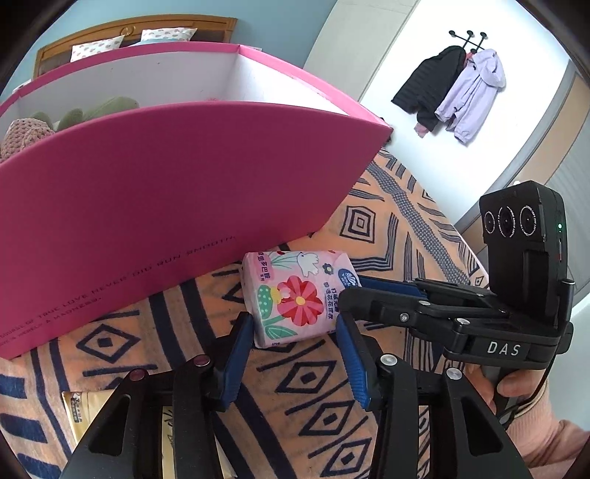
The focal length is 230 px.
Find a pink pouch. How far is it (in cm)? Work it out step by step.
Position in the image: (291, 290)
Endpoints: (293, 251), (311, 336)
Apparent span = sqrt((311 - 293)^2 + (336 - 251)^2) = 87 px
True span: about 5.1 cm
Distance from the camera = focal length * true span / apparent span = 230 * 5.1 / 87 = 13.5 cm
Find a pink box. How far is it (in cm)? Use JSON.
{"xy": [121, 206], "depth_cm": 5.7}
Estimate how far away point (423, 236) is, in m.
0.274
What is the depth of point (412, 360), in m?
0.159
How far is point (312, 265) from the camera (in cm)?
13.8
